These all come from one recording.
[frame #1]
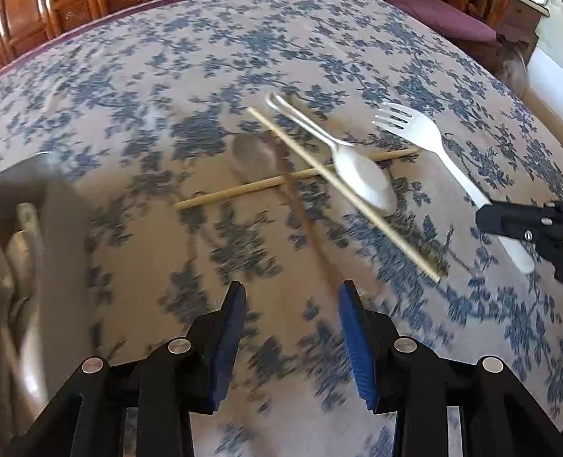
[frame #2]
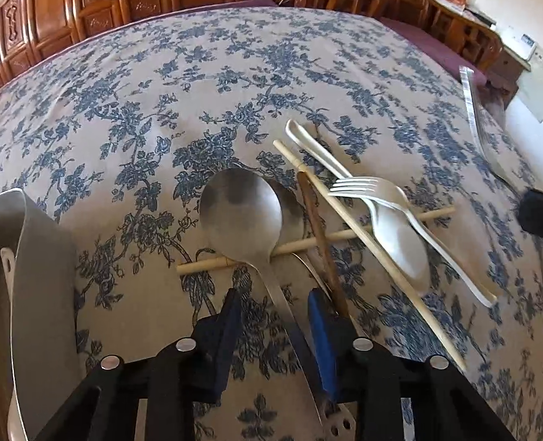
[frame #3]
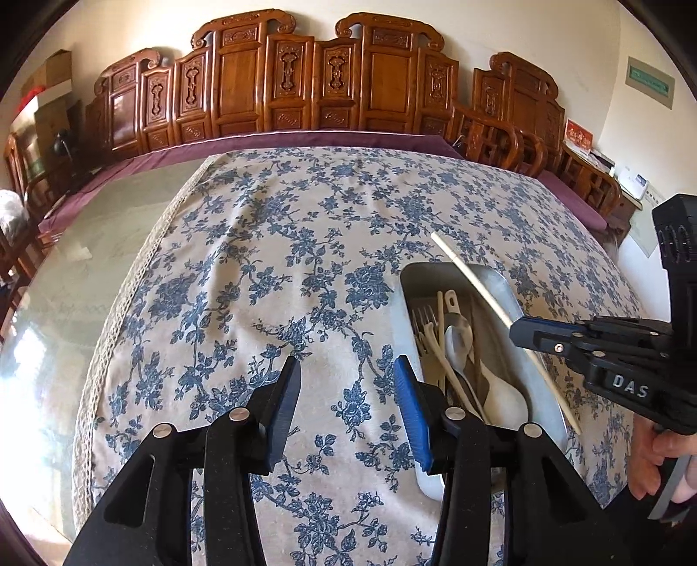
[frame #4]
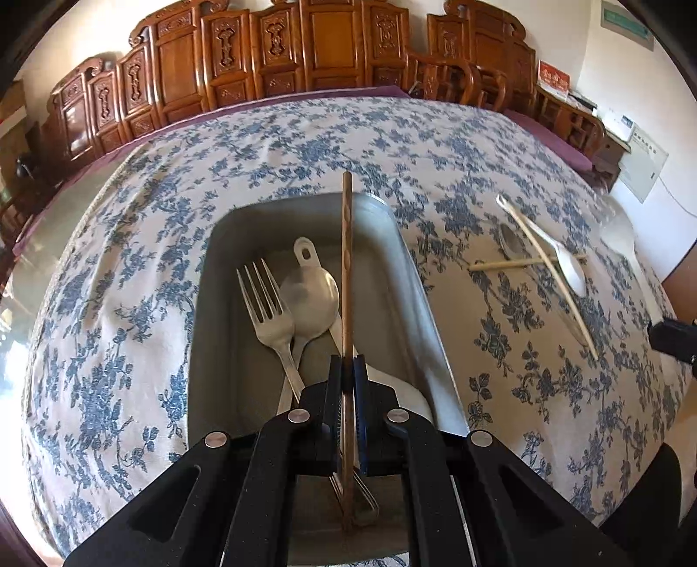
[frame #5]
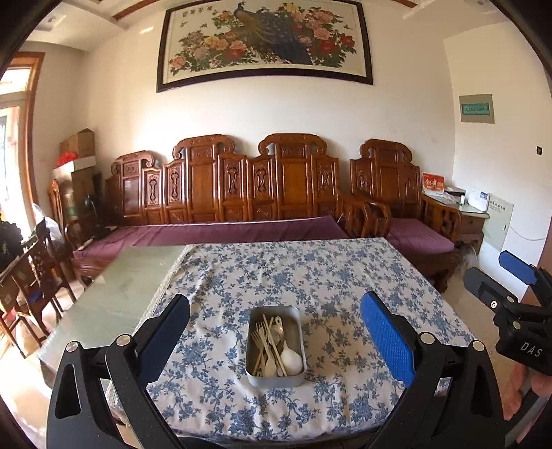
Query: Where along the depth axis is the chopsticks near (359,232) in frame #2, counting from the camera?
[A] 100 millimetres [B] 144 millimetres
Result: [B]
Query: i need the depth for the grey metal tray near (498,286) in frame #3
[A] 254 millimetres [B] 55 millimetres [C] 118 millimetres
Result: [A]
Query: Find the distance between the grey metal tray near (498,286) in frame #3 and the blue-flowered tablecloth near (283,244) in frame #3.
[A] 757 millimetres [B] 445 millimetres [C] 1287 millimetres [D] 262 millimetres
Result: [D]
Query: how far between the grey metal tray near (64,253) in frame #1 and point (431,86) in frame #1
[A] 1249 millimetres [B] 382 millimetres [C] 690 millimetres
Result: [B]
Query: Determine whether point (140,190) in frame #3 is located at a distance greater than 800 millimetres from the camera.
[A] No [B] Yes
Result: [A]
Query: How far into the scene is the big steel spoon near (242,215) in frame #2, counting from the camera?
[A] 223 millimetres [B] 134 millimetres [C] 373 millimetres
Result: [B]
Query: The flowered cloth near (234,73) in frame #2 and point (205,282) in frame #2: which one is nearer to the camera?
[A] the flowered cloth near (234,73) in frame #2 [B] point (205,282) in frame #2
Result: [B]
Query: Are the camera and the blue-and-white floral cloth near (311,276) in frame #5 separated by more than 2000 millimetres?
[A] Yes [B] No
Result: [B]
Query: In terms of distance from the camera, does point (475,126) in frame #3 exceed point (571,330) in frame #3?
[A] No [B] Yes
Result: [B]
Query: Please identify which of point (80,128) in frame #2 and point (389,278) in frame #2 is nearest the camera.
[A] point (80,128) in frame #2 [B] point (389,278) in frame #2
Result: [B]
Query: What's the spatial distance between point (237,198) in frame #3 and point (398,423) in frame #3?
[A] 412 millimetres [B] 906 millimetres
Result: [A]
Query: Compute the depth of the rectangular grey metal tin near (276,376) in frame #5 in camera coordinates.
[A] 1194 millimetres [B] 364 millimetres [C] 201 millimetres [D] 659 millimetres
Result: [B]
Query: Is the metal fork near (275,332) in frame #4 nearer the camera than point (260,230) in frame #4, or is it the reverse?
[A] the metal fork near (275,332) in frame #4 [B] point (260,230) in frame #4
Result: [A]
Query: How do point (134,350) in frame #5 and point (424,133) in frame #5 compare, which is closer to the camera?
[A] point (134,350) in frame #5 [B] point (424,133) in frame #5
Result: [A]
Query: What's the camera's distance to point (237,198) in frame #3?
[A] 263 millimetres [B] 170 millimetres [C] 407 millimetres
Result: [C]
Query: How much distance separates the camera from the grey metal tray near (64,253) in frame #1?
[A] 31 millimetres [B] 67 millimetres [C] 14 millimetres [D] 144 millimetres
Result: [D]
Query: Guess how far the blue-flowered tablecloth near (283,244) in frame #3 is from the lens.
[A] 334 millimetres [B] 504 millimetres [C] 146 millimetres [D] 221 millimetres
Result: [A]
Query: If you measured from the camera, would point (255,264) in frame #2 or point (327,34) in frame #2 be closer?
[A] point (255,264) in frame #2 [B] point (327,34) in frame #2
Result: [A]
